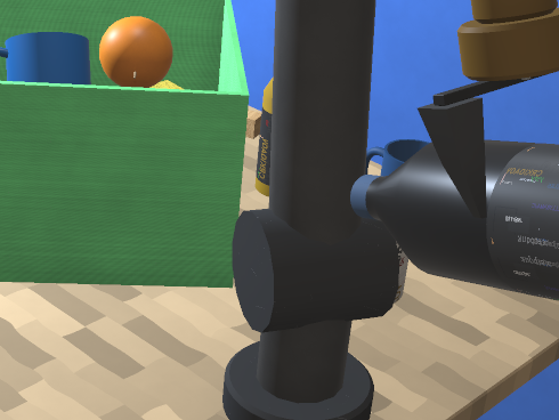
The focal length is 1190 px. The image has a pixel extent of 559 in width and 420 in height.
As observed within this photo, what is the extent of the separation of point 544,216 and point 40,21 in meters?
0.909

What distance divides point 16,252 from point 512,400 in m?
0.868

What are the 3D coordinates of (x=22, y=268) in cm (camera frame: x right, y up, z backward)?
(-26.4, -6.0, -122.2)

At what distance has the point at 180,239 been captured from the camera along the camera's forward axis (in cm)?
122.3

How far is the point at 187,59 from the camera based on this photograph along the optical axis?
1.442m

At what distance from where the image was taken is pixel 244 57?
1943mm

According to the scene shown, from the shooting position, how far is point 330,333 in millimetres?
1006

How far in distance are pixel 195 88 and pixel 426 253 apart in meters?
0.790

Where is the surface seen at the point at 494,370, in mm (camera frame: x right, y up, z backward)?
(211, -157, -1167)

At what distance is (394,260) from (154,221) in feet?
1.047

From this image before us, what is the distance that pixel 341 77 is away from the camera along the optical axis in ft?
3.026

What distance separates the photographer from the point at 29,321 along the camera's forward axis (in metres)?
1.168

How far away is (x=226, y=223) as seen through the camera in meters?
1.220

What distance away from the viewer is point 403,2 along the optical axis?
5.561 feet

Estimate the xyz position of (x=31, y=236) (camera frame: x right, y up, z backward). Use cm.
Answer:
(-25.1, -2.7, -120.5)

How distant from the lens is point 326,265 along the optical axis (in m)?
0.963
